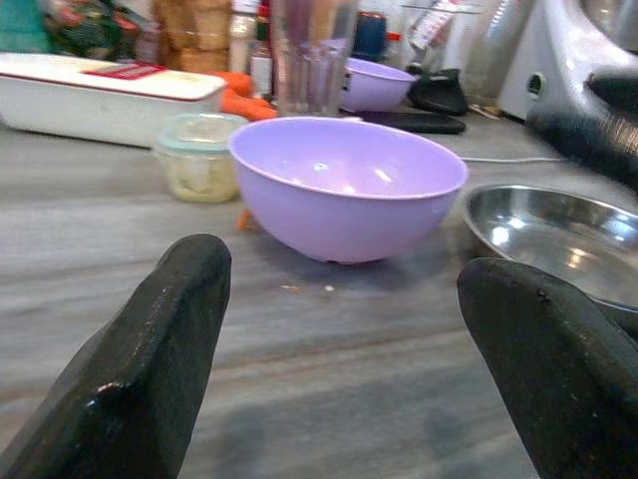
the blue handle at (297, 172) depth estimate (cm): not in this picture
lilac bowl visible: true
